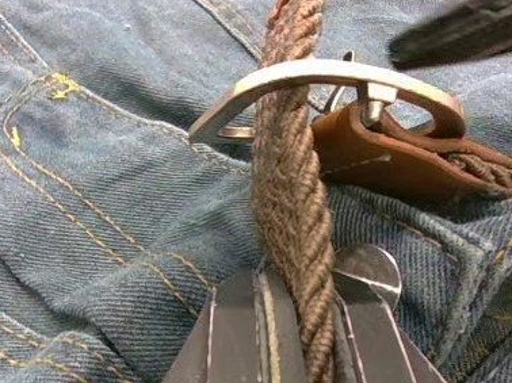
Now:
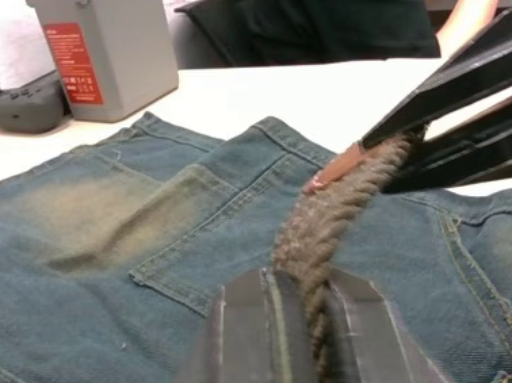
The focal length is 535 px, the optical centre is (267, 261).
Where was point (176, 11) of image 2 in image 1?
out of view
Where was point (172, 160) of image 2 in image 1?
out of view
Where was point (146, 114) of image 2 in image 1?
out of view
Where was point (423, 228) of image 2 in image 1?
out of view
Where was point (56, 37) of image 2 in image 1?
out of view
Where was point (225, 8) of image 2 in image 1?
out of view
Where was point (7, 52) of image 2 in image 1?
out of view
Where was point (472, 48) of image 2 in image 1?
out of view
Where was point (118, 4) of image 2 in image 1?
out of view
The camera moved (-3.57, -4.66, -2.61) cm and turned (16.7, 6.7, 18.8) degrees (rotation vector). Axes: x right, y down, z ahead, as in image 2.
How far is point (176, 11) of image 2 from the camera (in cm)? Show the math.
Match in image 1: out of view, so can't triangulate
Estimated depth ≈ 82.2 cm
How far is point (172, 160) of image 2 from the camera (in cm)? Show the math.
Match in image 1: out of view, so can't triangulate
Estimated depth ≈ 44.2 cm
